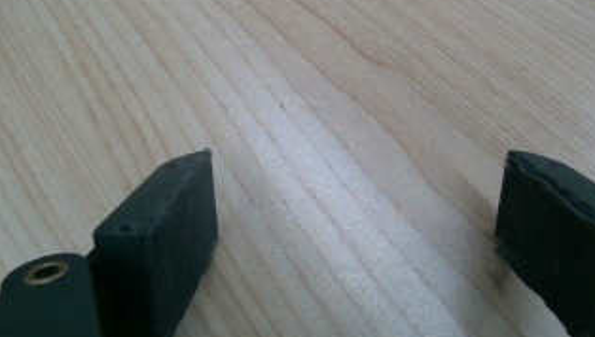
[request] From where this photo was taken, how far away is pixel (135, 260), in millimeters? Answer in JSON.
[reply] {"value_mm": 65}
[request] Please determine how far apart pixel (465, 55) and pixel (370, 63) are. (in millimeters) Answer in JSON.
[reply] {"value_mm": 31}
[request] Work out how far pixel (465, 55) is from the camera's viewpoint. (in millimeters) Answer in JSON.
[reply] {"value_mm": 129}
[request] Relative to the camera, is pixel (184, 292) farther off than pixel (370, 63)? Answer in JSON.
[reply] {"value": false}
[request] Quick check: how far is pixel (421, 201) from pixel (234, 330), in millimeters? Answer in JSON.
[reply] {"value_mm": 56}
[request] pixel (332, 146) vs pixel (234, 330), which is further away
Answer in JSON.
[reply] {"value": "pixel (332, 146)"}
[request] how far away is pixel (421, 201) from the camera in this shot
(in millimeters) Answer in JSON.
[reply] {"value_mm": 107}
